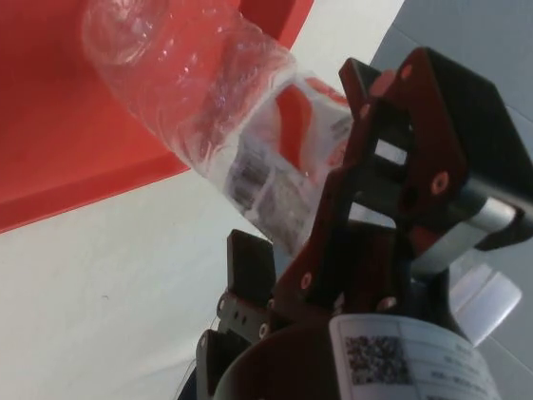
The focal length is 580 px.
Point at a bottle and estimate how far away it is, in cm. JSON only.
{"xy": [213, 85], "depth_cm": 23.9}
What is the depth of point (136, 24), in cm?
25.0
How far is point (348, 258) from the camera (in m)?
0.157
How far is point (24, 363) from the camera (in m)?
0.489
